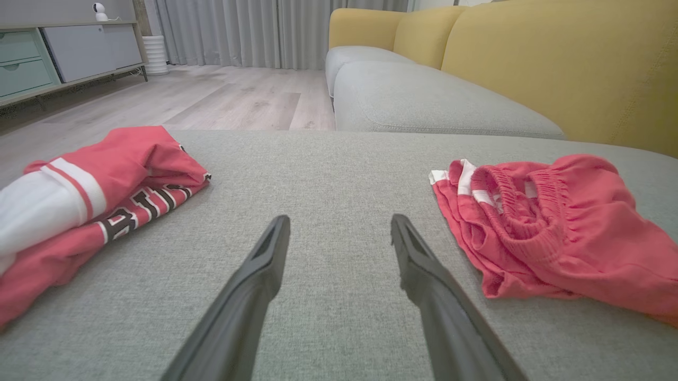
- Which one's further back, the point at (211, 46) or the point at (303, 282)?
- I think the point at (211, 46).
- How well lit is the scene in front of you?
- It is brightly and evenly lit, with only soft shadows.
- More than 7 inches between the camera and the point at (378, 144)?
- Yes
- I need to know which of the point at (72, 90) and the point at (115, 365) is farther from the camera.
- I think the point at (72, 90).
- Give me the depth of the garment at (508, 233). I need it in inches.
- 7 inches, roughly.
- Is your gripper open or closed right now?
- The gripper is open, with a clear gap between its two fingers.
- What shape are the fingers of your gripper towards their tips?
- They taper to narrow, blunt tips.
